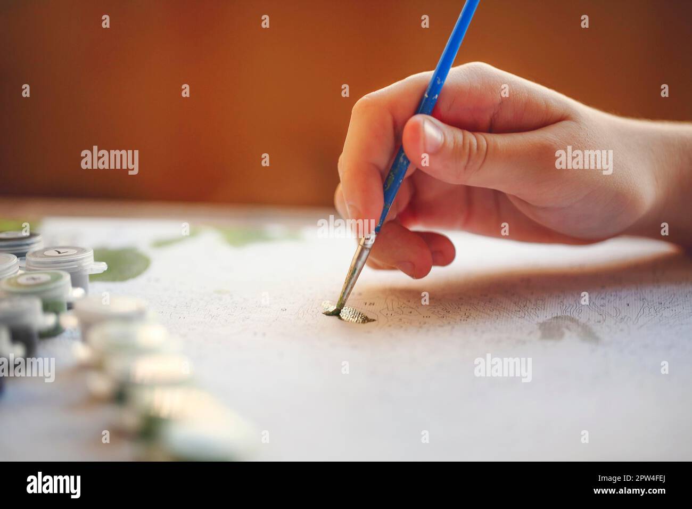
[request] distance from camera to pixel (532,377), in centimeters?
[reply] about 17.8 centimeters
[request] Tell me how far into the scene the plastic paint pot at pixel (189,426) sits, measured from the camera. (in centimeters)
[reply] about 15.6 centimeters
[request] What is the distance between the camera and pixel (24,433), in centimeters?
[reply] about 15.6 centimeters
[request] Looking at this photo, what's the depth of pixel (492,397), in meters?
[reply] about 0.169 meters
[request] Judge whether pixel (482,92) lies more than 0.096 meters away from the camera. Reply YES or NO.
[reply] YES
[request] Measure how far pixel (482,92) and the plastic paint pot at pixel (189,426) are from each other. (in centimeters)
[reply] about 13.1 centimeters
